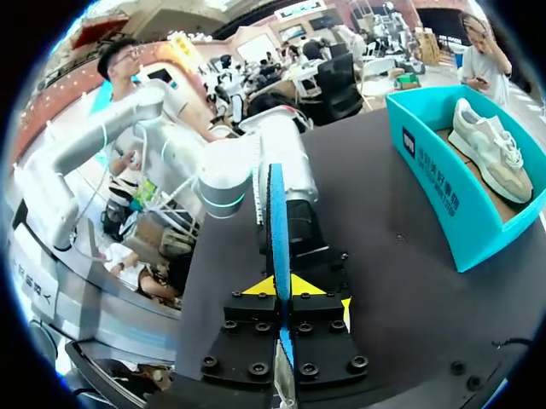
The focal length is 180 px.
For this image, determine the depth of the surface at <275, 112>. It's roughly 1.034 m from the lens.
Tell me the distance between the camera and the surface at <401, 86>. Approximately 1.627 m.
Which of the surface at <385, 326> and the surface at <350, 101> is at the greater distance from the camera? I'd go with the surface at <350, 101>.
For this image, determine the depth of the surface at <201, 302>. Close to 0.379 m.
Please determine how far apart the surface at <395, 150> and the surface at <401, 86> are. Close to 2.373 m.
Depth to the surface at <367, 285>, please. Roughly 0.249 m.
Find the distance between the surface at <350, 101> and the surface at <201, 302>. roughly 1.627 m
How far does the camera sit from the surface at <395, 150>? 0.377 m, roughly.
